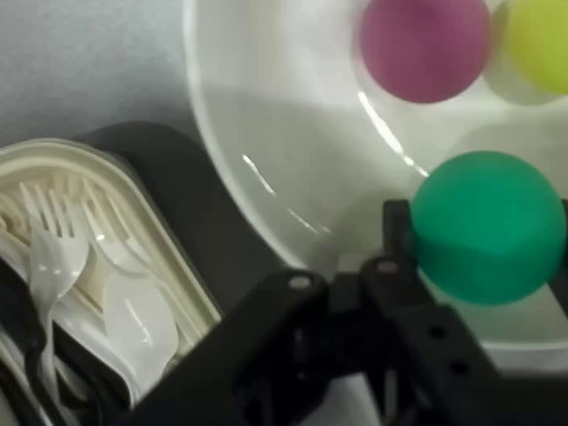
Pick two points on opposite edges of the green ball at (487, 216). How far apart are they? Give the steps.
Physical size ≈ 3.9 cm
Endpoints: (480, 152), (498, 304)
Apparent size = √((498 − 480)² + (304 − 152)²) = 153 px
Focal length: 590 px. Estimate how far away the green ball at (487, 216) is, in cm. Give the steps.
Distance from the camera = focal length × physical size / apparent size = 590 × 3.9 / 153 = 15.0 cm
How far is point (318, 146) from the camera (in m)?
0.204
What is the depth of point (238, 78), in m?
0.168
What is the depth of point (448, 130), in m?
0.223
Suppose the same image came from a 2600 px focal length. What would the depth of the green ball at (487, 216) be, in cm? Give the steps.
Distance from the camera = focal length × physical size / apparent size = 2600 × 3.9 / 153 = 66.3 cm
